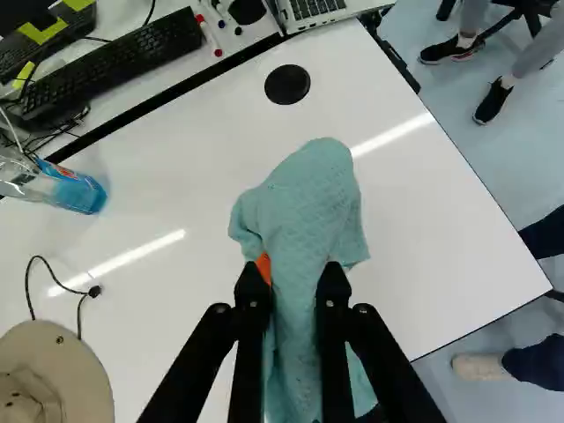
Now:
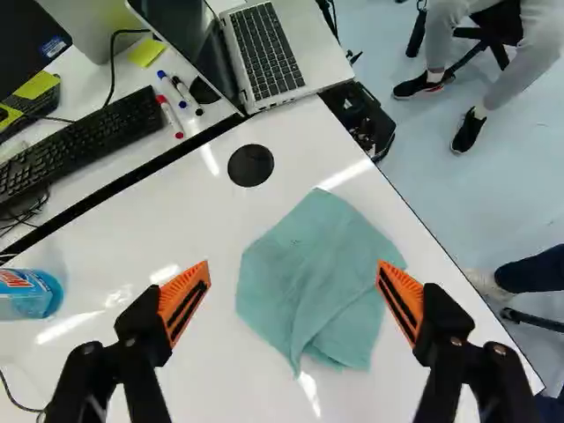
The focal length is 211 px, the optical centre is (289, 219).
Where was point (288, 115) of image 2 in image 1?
[327, 37]
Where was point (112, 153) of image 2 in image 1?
[151, 71]
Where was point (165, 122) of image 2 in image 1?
[204, 41]
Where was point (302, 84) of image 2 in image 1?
[343, 6]
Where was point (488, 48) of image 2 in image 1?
[522, 16]
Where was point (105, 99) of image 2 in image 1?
[144, 18]
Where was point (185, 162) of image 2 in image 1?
[223, 80]
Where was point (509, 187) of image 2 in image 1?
[527, 160]
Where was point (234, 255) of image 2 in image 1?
[270, 164]
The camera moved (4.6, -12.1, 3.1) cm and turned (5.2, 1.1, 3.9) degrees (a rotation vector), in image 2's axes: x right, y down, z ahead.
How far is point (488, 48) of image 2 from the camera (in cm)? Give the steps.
Same point in image 1: (522, 16)
Lens distortion: too large to triangulate
Estimated depth ≈ 132.3 cm
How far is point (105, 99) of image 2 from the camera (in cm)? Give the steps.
Same point in image 1: (144, 18)
Lens distortion: too large to triangulate
Estimated depth ≈ 48.9 cm
